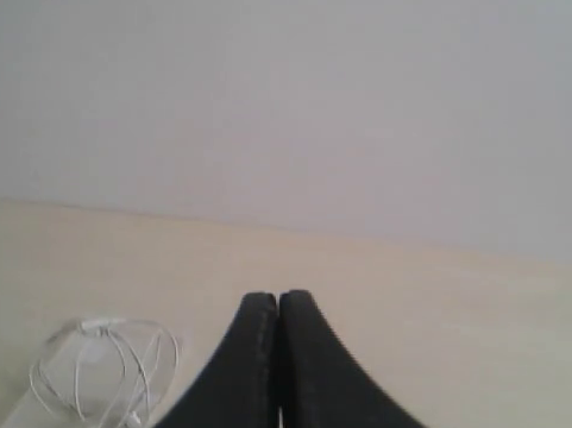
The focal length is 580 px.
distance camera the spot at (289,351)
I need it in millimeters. 95 millimeters
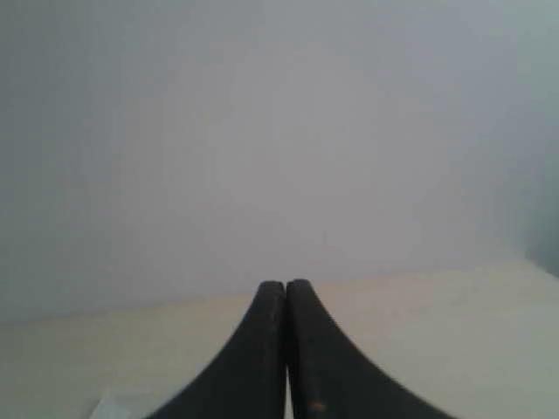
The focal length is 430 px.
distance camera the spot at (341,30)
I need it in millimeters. 493 millimeters
